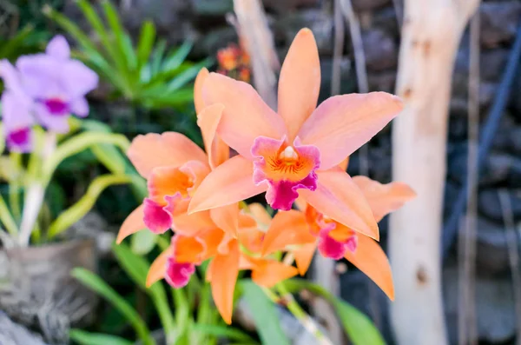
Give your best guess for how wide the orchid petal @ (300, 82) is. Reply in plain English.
The real-world width of the orchid petal @ (300, 82) is close to 25 mm.
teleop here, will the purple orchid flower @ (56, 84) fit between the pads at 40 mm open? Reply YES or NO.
NO
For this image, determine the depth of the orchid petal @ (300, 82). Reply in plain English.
The orchid petal @ (300, 82) appears at a camera distance of 307 mm.
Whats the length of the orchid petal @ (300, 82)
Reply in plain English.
Measured along its longest side, the orchid petal @ (300, 82) is about 69 mm.
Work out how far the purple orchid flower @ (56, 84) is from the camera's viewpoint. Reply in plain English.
Along the camera's viewing axis, the purple orchid flower @ (56, 84) is 562 mm out.
